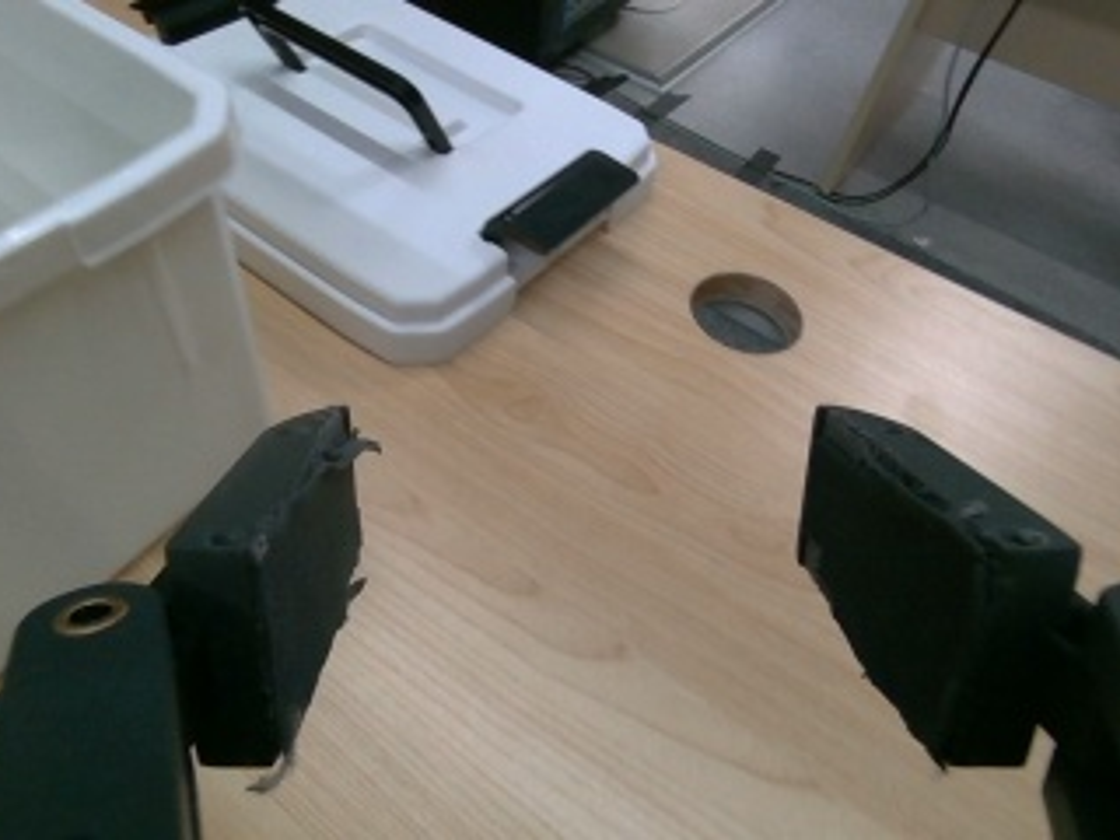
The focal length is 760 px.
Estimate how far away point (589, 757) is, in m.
0.21
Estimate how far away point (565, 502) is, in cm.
26.4
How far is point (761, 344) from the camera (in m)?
0.32
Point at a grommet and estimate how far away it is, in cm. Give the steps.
Position in the image: (750, 313)
Edges: (694, 315), (799, 315)
Size in pixels = 799 - 694 = 105 px
Real size ~ 4.7 cm
Distance = focal length * real size / size in pixels = 760 * 4.7 / 105 = 34.0 cm
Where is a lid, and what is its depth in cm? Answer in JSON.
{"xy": [393, 180], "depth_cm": 31.5}
